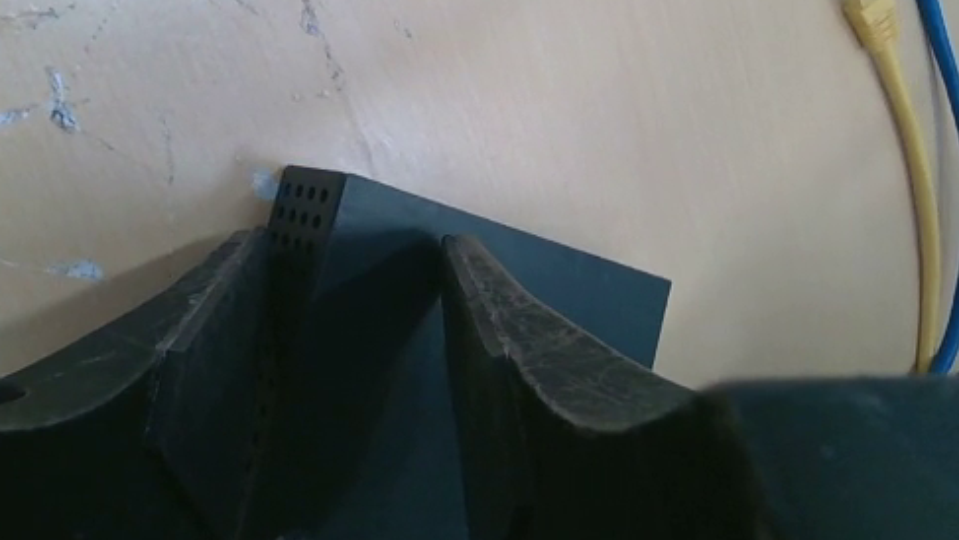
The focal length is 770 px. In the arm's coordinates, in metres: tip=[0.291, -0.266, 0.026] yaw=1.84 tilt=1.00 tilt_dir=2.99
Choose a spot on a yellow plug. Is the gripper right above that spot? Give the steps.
Yellow plug: at (867, 2)
Spot straight below the gripper: (355, 246)
Error right in the image ≈ 0.228 m
Error up in the image ≈ 0.073 m
Image right, in the arm's axes = (cos(yaw), sin(yaw)) = (cos(1.84), sin(1.84)) = (-0.266, 0.964)
Image up, in the arm's axes = (-sin(yaw), cos(yaw)) = (-0.964, -0.266)
Move = error right × image right + error up × image up = 0.228 × (-0.266, 0.964) + 0.073 × (-0.964, -0.266) = (-0.131, 0.200) m
Goal = tip + move = (0.291, -0.266) + (-0.131, 0.200) = (0.160, -0.066) m
Length of the move = √((-0.131)² + 0.200²) = 0.239 m
Lined up (within 0.02 m)? 0.239 ≥ 0.02, so no
